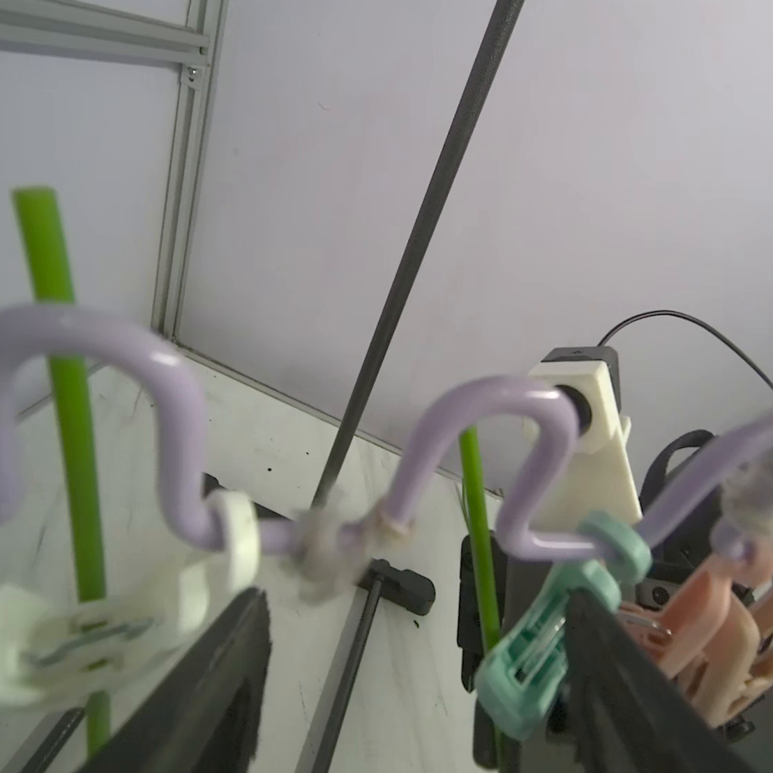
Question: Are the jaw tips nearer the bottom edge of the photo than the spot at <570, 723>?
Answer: No

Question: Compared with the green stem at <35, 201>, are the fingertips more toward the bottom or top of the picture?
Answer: Bottom

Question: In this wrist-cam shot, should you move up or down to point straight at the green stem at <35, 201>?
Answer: Up

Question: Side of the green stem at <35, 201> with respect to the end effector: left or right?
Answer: Left

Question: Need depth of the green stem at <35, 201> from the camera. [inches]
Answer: Approximately 3 inches

